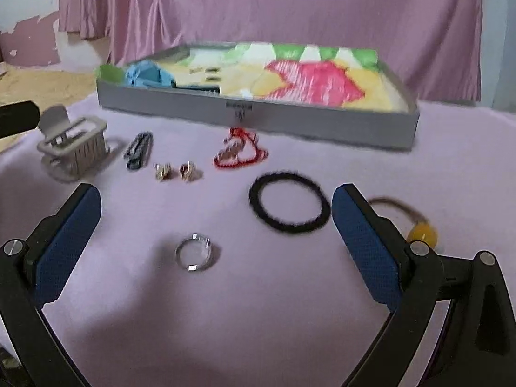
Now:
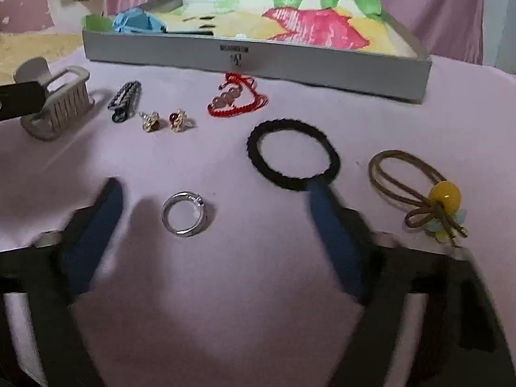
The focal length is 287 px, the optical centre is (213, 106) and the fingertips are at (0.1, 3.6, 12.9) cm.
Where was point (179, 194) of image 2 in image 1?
[189, 236]
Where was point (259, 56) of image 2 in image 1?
[261, 112]
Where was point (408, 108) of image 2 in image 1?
[397, 157]
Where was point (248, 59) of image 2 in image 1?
[251, 115]
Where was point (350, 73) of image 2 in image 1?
[343, 128]
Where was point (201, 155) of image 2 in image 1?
[208, 202]
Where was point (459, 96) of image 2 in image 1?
[449, 141]
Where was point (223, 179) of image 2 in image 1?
[227, 224]
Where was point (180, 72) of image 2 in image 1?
[189, 125]
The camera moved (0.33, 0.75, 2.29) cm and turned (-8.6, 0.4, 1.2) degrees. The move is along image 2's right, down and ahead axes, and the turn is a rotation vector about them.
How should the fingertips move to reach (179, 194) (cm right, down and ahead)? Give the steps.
Match in image 1: (189, 236)
Lens distortion: small
With the camera's turn undone = (189, 236) rotated by (8.6, -0.4, -1.2) degrees = (190, 188)
Parallax in x = 190 - 179 = 11 px
Pixels from centre = 190 - 213 = -23 px
Depth = (focal length × move right - pixels from centre × move ahead) / parallax = (287 × 0.33 - (-23) × 2.29) / 11 = (94.71 - (-52.67)) / 11 = 147.38 / 11 = 13.4 cm
Right of the camera ≈ -1.7 cm
Down from the camera ≈ 4.3 cm
From the fingertips = (right, down, depth) - fingertips = (-1.7, 4.3, 13.4) - (0.1, 3.6, 12.9) = (-1.8, 0.7, 0.5) cm
Would closing now pinch that exact spot? yes
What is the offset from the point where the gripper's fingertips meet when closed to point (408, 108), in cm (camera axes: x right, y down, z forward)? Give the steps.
Match in image 1: (397, 157)
Lens distortion: too large to triangulate
Depth ≈ 19.1 cm
Right of the camera ≈ 15.6 cm
Down from the camera ≈ 0.2 cm
From the fingertips = (right, down, depth) - fingertips = (15.6, 0.2, 19.1) - (0.1, 3.6, 12.9) = (15.5, -3.4, 6.2) cm
Would closing now pinch that exact spot? no
